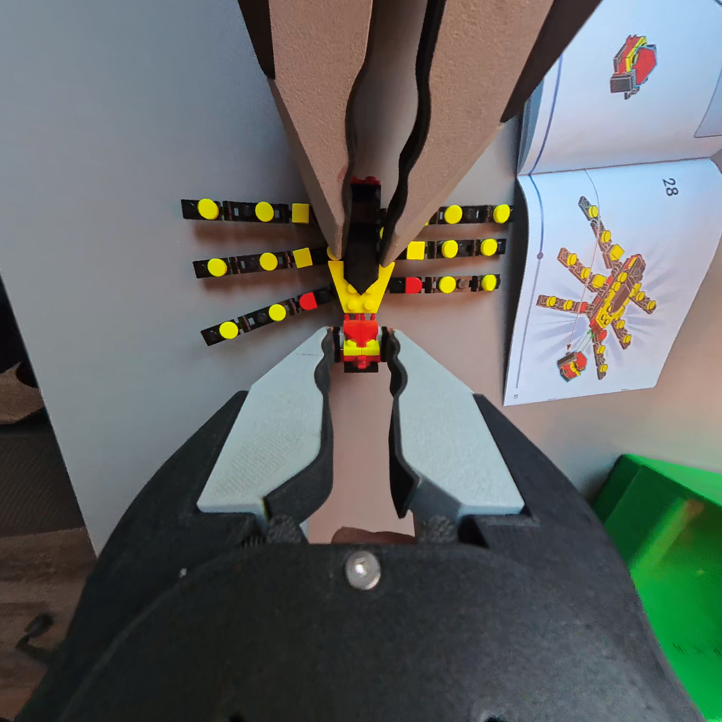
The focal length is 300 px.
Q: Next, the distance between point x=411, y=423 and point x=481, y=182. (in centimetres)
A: 13.7 centimetres.
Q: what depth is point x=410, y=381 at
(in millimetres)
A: 99 millimetres.
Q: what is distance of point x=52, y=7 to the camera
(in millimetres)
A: 120 millimetres.
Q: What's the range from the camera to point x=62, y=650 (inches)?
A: 1.7 inches.
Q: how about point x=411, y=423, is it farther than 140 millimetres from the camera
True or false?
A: False.
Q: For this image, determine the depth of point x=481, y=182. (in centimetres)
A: 15.4 centimetres.
